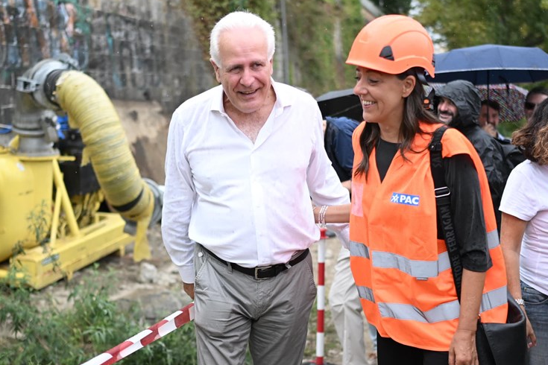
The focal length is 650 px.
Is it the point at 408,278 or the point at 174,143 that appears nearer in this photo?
the point at 408,278

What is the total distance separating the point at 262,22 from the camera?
268cm

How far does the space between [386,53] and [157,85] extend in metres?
11.0

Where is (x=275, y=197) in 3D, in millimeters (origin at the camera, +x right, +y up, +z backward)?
(6, -65, -2776)

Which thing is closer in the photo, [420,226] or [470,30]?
[420,226]

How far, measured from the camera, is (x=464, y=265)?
2.30m

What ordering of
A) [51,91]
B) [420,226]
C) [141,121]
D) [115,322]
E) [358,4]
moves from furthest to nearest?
[358,4] > [141,121] > [51,91] > [115,322] > [420,226]

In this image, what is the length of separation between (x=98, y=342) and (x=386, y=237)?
2676 mm

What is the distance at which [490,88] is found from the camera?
6.13 metres

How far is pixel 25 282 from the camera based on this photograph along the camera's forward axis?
506cm

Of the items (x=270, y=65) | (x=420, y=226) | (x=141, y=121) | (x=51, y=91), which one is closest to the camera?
(x=420, y=226)

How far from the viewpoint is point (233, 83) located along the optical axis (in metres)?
2.65

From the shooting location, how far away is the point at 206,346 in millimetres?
2784

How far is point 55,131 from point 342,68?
20192 mm

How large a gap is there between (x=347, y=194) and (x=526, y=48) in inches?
133

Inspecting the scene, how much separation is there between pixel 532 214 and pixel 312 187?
39.2 inches

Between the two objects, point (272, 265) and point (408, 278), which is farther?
point (272, 265)

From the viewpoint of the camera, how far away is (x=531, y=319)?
117 inches

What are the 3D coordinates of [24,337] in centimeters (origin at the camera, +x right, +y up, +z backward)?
(-175, -109, -456)

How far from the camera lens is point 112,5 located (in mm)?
11427

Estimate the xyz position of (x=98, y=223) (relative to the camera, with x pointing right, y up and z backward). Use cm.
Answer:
(-216, -51, -800)

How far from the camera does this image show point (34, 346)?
432 centimetres

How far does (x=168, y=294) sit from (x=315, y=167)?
423 centimetres
